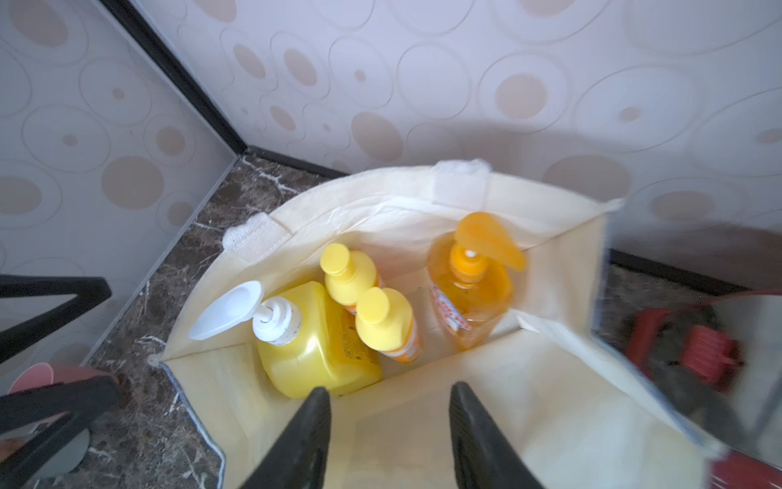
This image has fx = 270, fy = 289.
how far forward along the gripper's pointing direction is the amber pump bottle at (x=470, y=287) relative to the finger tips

The forward distance from the fingertips along the gripper's pointing direction to the amber pump bottle at (x=470, y=287) is 14.9 centimetres.

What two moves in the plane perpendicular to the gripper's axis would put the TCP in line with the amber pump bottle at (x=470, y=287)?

To line the gripper up with the amber pump bottle at (x=470, y=287) in its own frame, it should move 7.4 centimetres right and 6.1 centimetres down.

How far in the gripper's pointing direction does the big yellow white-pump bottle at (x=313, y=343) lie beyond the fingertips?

Ignoring sideways offset, the big yellow white-pump bottle at (x=313, y=343) is ahead of the fingertips along the gripper's pointing direction by 11.1 centimetres.

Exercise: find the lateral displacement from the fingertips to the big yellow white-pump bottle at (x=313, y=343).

To line the gripper up with the big yellow white-pump bottle at (x=313, y=343), it needs to move 6.7 centimetres left.

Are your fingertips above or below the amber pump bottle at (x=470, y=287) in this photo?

The fingertips appear below the amber pump bottle at (x=470, y=287) in the photo.

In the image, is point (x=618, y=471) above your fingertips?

No.

